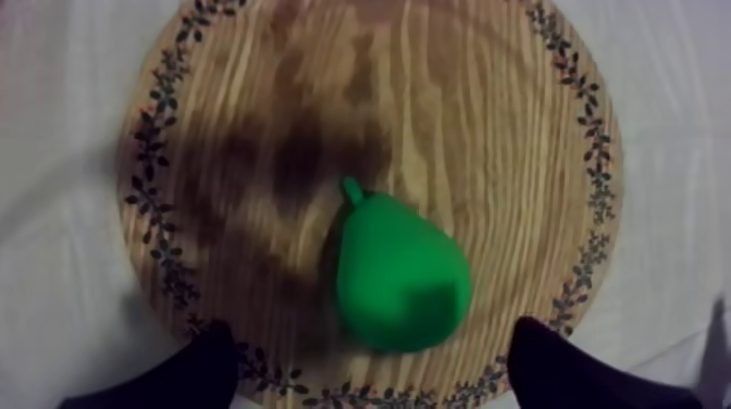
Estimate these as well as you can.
How far into the scene is the spot at pixel [111, 47], counting from the camera, in cm?
23.1 cm

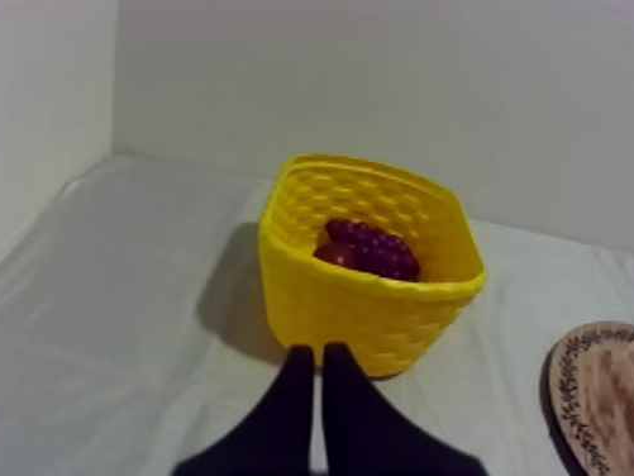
How far into the scene is the spot at pixel [89, 215], counting from the camera, in cm?
56.4 cm

